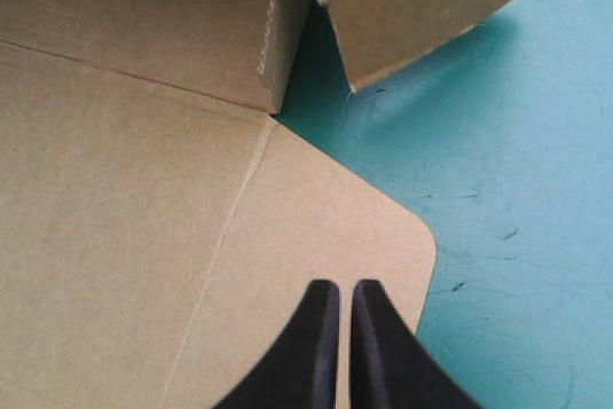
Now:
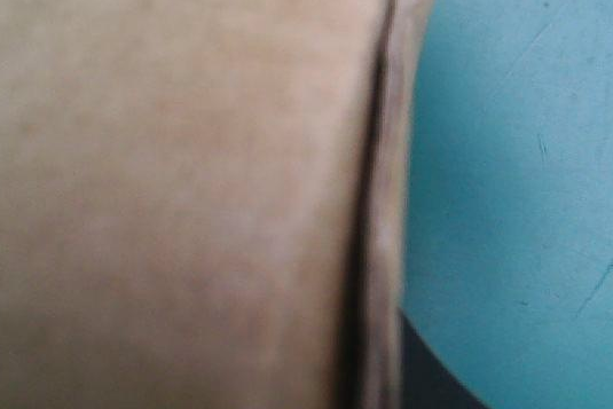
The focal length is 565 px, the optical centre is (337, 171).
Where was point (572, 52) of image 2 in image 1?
out of view
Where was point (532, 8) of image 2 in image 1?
out of view
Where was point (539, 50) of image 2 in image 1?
out of view
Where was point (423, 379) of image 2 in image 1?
on the gripper
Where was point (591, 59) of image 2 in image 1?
out of view
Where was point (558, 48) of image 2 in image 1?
out of view
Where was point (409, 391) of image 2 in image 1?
on the gripper
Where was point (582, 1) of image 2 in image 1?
out of view
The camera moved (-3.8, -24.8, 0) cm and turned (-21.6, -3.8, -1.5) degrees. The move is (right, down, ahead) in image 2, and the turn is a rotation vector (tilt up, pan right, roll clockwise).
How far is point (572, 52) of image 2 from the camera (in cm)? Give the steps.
Match in image 1: out of view, so can't triangulate
Depth ≈ 22.2 cm
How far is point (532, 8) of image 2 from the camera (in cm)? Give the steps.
Match in image 1: out of view, so can't triangulate
Depth ≈ 22.4 cm
